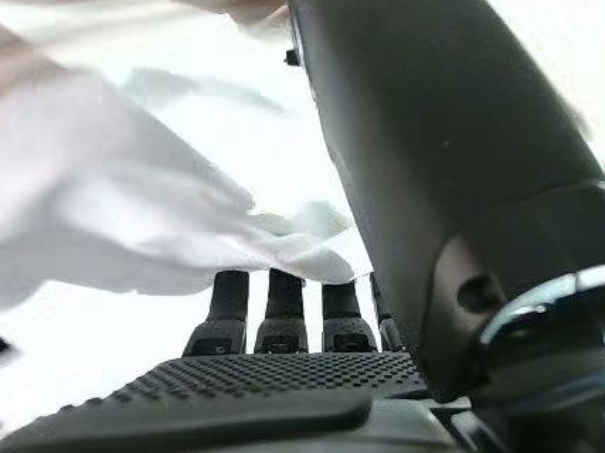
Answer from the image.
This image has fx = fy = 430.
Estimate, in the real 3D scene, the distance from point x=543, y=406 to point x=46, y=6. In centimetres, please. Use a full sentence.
Between point x=543, y=406 and point x=46, y=6, the distance is 16.1 centimetres.

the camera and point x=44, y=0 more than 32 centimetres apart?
no

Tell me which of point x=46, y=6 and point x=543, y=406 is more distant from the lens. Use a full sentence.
Of point x=46, y=6 and point x=543, y=406, the one with the larger depth is point x=46, y=6.

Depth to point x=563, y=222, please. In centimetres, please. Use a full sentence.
From where the picture was taken, point x=563, y=222 is about 4.4 centimetres away.

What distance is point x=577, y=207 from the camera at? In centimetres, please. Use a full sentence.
The distance from the camera to point x=577, y=207 is 4.5 centimetres.

